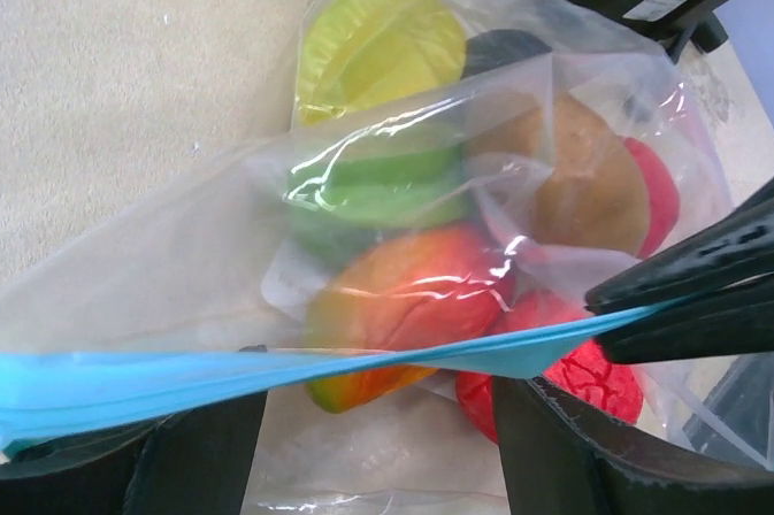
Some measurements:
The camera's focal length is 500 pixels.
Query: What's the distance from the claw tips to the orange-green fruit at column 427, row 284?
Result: 3.0 centimetres.
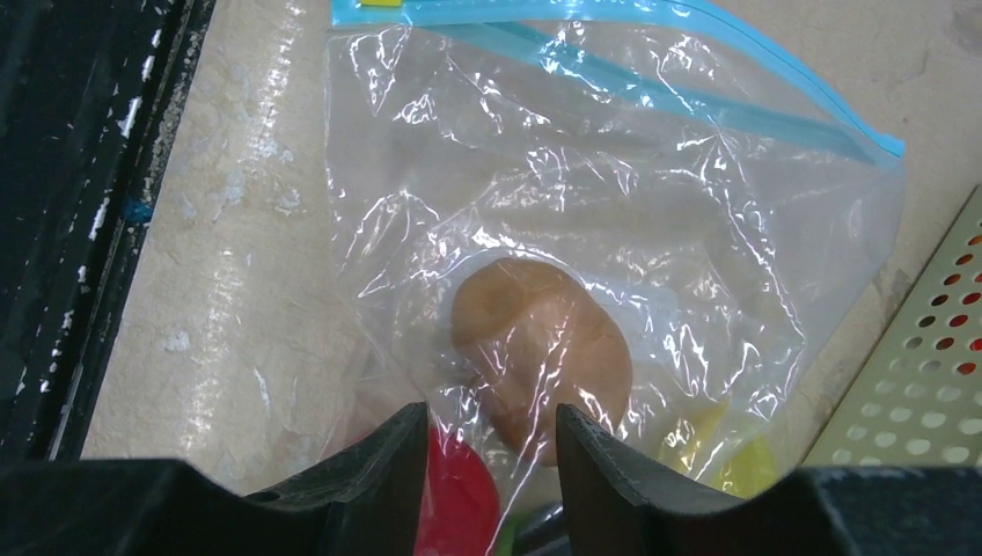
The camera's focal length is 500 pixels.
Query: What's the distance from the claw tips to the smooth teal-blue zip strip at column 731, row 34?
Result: 25.7 centimetres.
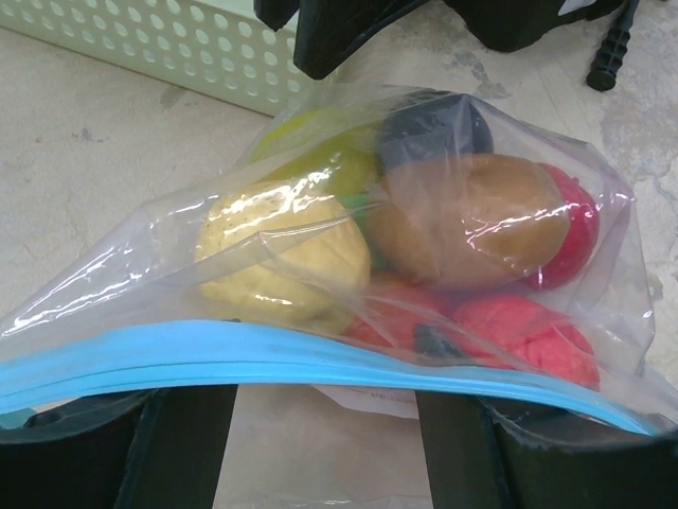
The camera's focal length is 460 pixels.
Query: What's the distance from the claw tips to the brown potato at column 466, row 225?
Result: 7.3 centimetres.
